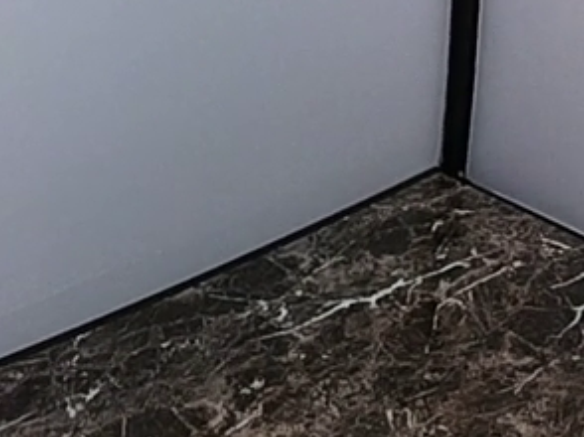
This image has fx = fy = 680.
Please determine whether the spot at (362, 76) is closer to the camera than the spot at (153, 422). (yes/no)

No

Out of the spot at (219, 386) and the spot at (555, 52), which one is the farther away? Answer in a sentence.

Comparing the spot at (219, 386) with the spot at (555, 52), the object at greater depth is the spot at (555, 52).

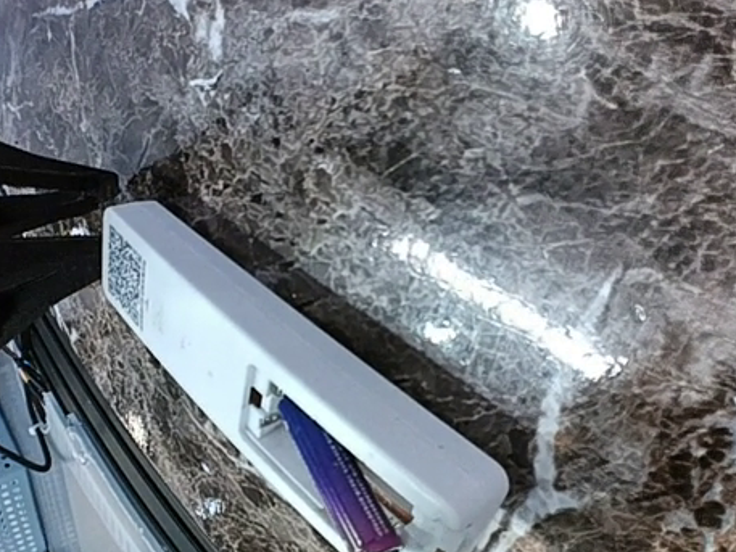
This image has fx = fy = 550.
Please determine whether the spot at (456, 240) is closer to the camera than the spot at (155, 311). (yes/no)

Yes

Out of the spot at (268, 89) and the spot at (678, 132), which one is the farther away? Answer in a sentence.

Comparing the spot at (268, 89) with the spot at (678, 132), the object at greater depth is the spot at (268, 89).

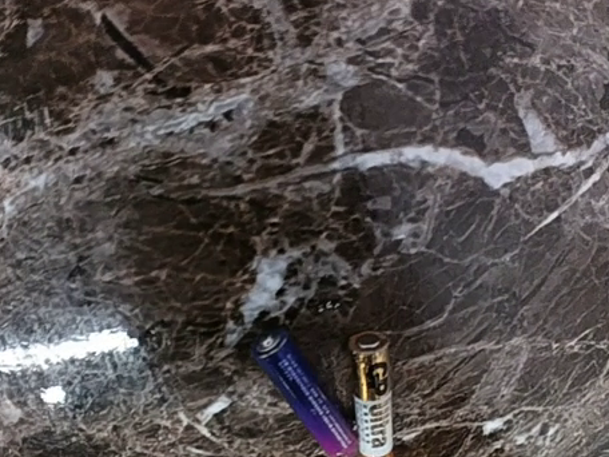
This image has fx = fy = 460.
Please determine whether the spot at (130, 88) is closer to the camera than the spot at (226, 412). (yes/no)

Yes

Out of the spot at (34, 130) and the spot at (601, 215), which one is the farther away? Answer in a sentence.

Comparing the spot at (34, 130) with the spot at (601, 215), the object at greater depth is the spot at (601, 215).

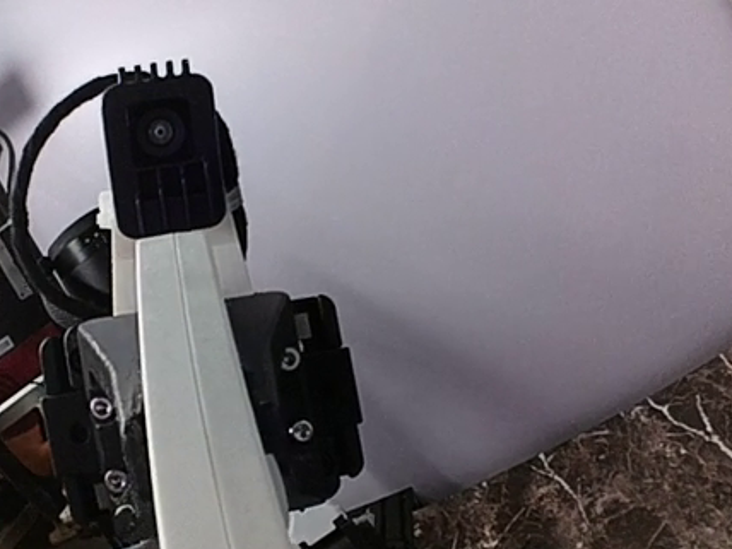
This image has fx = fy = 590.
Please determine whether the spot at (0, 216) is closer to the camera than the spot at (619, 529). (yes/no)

No

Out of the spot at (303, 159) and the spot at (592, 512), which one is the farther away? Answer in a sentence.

Comparing the spot at (303, 159) with the spot at (592, 512), the object at greater depth is the spot at (303, 159).

